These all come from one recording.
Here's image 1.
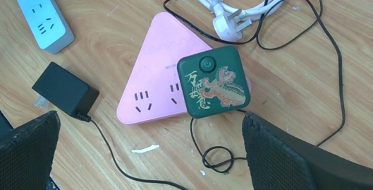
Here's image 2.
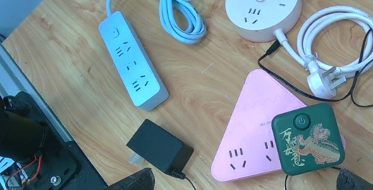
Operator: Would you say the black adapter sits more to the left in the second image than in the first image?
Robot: no
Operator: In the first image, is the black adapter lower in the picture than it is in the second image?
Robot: no
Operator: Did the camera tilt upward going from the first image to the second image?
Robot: yes
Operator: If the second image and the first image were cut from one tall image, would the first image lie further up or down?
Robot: down
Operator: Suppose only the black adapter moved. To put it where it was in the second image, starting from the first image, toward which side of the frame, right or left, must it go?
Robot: right
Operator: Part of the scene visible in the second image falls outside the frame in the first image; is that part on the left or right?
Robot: left
